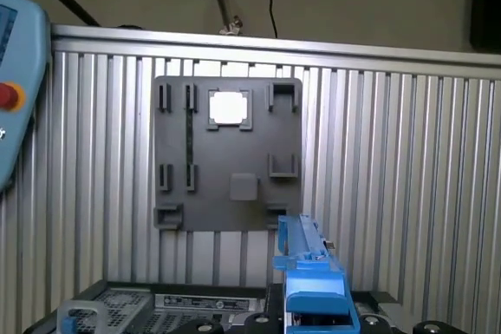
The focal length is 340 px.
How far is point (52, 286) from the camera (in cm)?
47.7
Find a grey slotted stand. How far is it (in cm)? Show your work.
Pixel: (228, 134)
Edges: (227, 78), (227, 230)
Apparent size = 230 - 78 = 152 px
Real size ~ 21.3 cm
Depth = focal length * real size / apparent size = 340 * 21.3 / 152 = 47.6 cm
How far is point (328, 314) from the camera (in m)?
0.11
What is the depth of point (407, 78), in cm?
51.5
